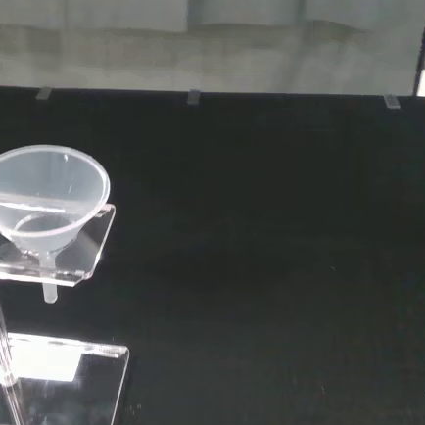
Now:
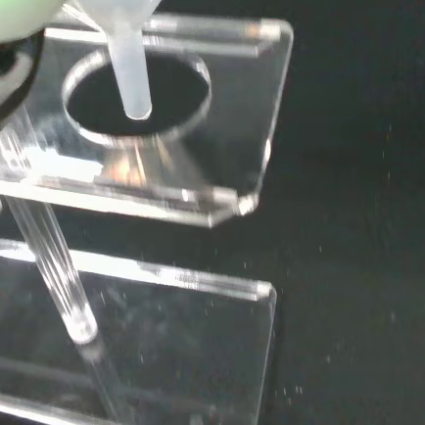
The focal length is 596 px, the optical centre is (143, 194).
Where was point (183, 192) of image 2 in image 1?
[63, 272]
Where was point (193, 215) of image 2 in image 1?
[67, 282]
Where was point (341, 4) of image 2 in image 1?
[183, 176]
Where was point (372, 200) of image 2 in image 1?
[191, 297]
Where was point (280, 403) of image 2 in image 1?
[127, 415]
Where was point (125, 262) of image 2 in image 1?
[36, 338]
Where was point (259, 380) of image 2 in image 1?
[116, 402]
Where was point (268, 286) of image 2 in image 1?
[125, 348]
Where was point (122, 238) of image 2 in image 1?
[35, 323]
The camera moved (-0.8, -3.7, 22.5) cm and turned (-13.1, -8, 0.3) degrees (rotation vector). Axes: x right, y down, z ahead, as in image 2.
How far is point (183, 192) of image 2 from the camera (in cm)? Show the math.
Match in image 1: (63, 272)
Lens distortion: small
With the camera's turn undone = (63, 272) rotated by (13.1, 8, -0.3) degrees = (147, 135)
Parallax in y = 135 − 192 = -57 px
Pixels from centre = 135 − 194 = -59 px
Depth = (focal length × move down − pixels from centre × move ahead) ÷ parallax = (596 × (-3.7) − (-59) × 22.5) ÷ (-57) = (-2205.2 − (-1327.5)) ÷ (-57) = -877.7 ÷ (-57) = 15.4 cm
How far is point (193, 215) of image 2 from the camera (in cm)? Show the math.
Match in image 1: (67, 282)
Lens distortion: small
With the camera's turn undone = (67, 282) rotated by (13.1, 8, -0.3) degrees = (151, 145)
Parallax in y = 145 − 215 = -70 px
Pixels from centre = 145 − 194 = -49 px
Depth = (focal length × move down − pixels from centre × move ahead) ÷ parallax = (596 × (-3.7) − (-49) × 22.5) ÷ (-70) = (-2205.2 − (-1102.5)) ÷ (-70) = -1102.7 ÷ (-70) = 15.8 cm
